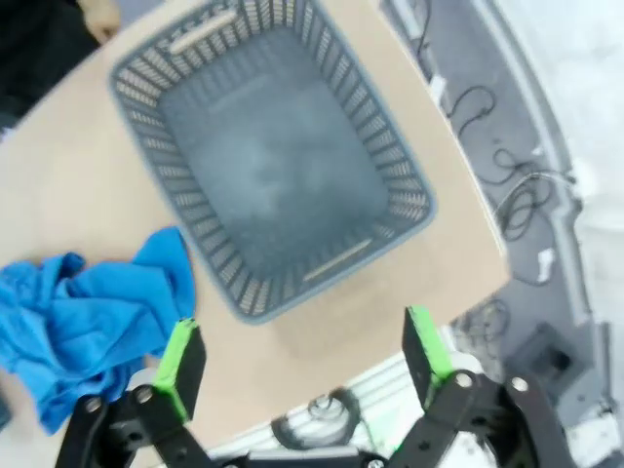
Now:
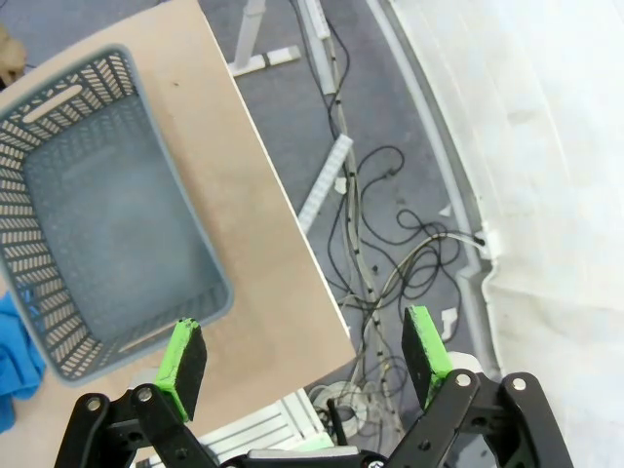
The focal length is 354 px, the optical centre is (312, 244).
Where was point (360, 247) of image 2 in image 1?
hidden
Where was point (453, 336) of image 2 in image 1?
[551, 278]
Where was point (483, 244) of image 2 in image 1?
[574, 183]
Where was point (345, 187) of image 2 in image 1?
hidden
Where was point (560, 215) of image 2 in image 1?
out of view
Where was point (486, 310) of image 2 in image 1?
[578, 251]
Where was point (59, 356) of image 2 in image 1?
[235, 294]
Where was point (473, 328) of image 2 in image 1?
[567, 269]
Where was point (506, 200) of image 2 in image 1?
[595, 138]
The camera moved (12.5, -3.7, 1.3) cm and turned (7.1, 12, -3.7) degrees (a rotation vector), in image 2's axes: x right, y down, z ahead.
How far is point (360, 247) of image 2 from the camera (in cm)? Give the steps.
Same point in image 1: hidden, so can't triangulate
Depth ≈ 146.4 cm
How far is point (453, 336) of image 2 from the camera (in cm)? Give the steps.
Same point in image 1: (551, 278)
Lens distortion: too large to triangulate
Depth ≈ 162.5 cm
